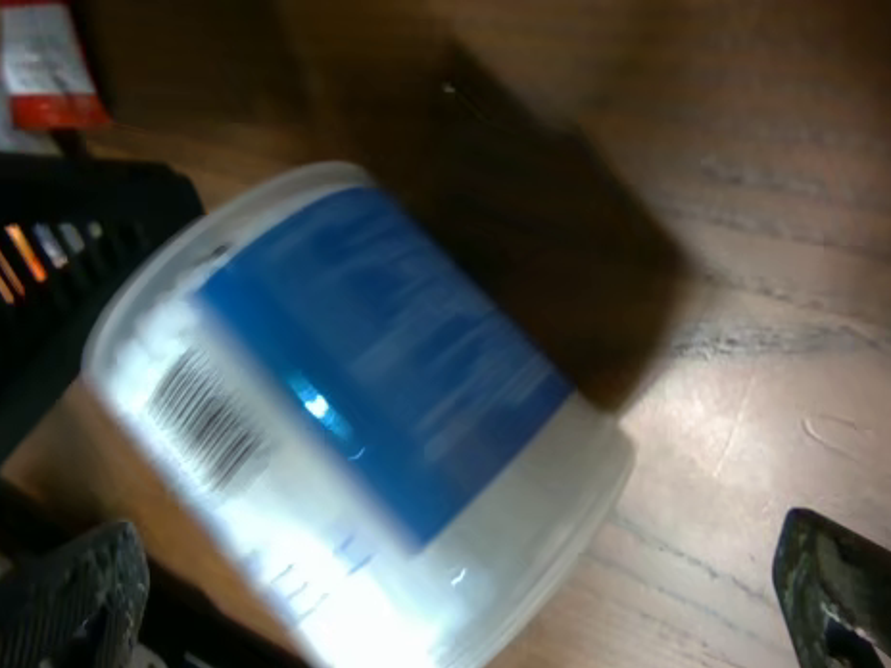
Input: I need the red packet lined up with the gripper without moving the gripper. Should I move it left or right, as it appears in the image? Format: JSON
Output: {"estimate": "right"}
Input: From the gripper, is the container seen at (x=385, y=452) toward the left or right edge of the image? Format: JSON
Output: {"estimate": "left"}
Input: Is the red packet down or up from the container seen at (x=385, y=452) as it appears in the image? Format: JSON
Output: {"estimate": "up"}
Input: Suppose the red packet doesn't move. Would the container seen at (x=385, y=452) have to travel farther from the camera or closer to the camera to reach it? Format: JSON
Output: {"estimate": "farther"}
